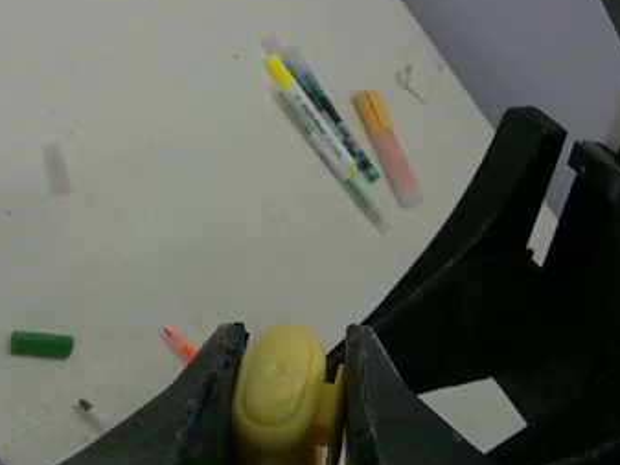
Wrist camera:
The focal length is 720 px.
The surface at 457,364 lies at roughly 244 mm from the camera.
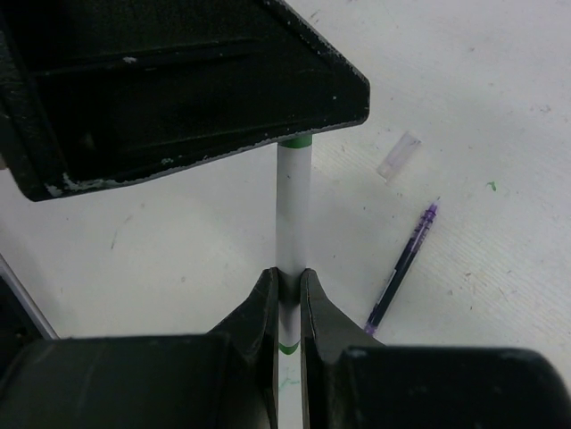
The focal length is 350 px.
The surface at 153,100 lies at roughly 78 mm from the camera.
